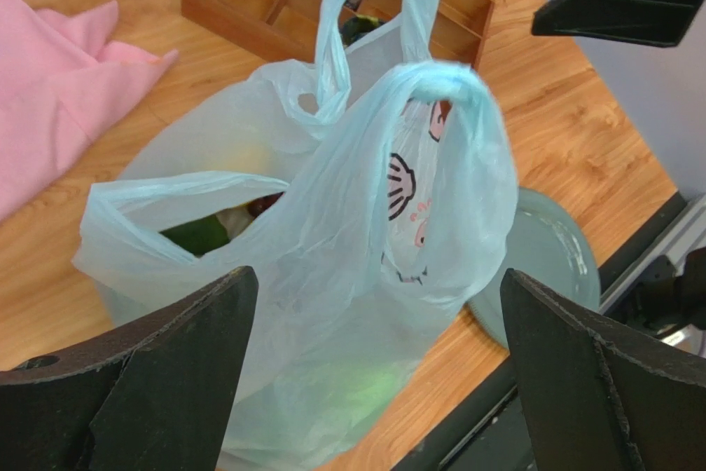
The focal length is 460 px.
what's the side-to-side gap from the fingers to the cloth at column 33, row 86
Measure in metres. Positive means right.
-0.304

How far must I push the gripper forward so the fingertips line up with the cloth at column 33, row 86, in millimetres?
258

